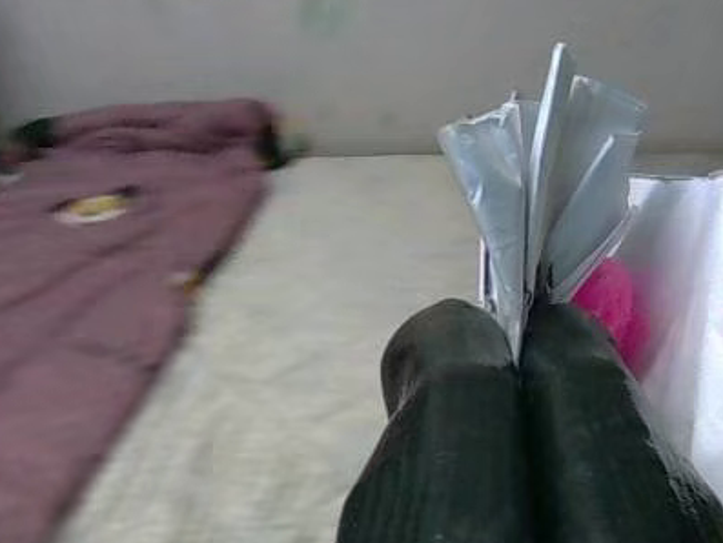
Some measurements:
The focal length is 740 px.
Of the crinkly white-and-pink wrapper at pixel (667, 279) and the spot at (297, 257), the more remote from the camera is the spot at (297, 257).
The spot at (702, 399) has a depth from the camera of 0.102 m.
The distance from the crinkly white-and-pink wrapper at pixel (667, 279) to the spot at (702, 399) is 0.020 m.
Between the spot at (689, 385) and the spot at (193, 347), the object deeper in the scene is the spot at (193, 347).
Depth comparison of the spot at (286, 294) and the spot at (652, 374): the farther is the spot at (286, 294).
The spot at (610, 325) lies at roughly 0.113 m from the camera.
